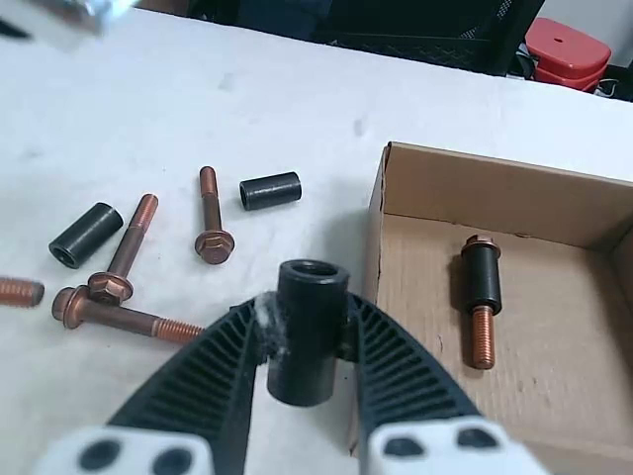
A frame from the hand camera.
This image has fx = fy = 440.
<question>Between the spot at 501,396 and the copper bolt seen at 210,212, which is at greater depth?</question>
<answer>The copper bolt seen at 210,212 is more distant.</answer>
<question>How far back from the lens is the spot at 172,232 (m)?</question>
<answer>Maybe 0.256 m.</answer>
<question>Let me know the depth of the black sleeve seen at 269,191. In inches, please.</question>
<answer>Depth: 10.4 in.</answer>
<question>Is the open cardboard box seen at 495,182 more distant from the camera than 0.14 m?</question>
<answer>yes</answer>
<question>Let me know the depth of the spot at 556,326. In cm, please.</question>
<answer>Close to 24.3 cm.</answer>
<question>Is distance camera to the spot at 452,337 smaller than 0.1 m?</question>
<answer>no</answer>
